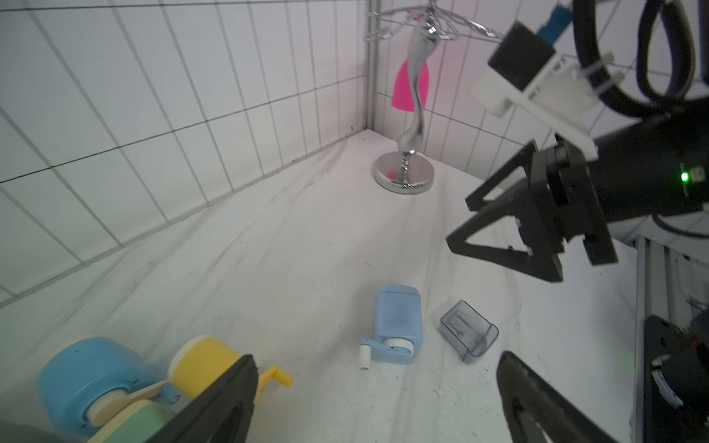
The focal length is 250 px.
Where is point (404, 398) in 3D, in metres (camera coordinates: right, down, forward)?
(0.043, 0.194, 0.294)

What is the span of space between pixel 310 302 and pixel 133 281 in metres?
0.27

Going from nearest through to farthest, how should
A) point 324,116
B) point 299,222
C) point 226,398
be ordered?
point 226,398 → point 299,222 → point 324,116

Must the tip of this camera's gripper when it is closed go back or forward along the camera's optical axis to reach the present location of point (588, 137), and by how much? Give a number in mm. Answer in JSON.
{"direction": "forward", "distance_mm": 61}

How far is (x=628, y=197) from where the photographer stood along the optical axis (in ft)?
0.50

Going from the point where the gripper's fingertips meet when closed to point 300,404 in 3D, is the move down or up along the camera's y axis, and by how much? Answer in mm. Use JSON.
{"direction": "down", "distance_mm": 143}

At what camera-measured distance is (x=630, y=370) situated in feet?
1.09

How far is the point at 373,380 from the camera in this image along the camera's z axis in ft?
1.00

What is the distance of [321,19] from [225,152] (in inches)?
13.45

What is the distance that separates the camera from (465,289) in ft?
1.33

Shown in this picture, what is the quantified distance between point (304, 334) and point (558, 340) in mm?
358

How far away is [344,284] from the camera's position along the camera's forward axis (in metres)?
0.39

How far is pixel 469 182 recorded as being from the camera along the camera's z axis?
0.62 meters

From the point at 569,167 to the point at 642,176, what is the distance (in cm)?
3.8

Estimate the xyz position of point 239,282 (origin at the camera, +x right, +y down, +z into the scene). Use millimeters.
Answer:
(-196, 86, 382)

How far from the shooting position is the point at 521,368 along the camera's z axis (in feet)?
0.27

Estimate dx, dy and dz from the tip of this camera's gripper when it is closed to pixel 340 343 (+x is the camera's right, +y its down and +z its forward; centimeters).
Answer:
(-3.6, 10.0, 23.6)

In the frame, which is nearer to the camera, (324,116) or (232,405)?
(232,405)

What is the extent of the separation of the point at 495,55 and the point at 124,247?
22.17 inches

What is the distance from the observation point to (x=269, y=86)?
52.4 centimetres

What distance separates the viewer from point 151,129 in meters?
0.41

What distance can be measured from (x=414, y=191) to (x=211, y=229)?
1.363 feet

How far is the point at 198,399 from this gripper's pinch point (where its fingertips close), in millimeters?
54

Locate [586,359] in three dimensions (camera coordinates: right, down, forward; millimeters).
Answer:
(298, 175, 339)

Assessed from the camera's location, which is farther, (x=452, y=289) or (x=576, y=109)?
(x=452, y=289)

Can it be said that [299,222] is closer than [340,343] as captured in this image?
No

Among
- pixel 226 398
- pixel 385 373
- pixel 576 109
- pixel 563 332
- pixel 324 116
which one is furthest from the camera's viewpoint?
pixel 324 116
